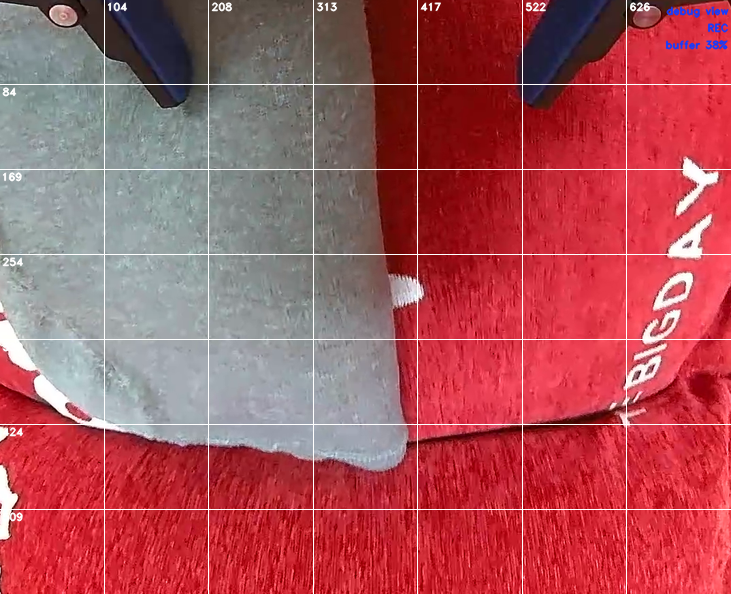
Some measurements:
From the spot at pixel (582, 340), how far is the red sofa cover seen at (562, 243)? 3.2 in
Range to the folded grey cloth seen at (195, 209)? 5.0 in
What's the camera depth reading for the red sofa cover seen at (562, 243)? 7.4 in
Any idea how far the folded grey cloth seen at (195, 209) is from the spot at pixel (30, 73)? 3.2 in
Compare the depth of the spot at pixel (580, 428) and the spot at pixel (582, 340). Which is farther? The spot at pixel (580, 428)
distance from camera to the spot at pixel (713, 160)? 6.1 in
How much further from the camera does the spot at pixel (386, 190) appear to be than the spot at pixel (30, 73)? 3.0 in
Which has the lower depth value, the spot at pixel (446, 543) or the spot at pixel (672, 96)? The spot at pixel (672, 96)
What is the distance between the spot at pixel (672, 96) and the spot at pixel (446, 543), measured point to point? 10.5 in
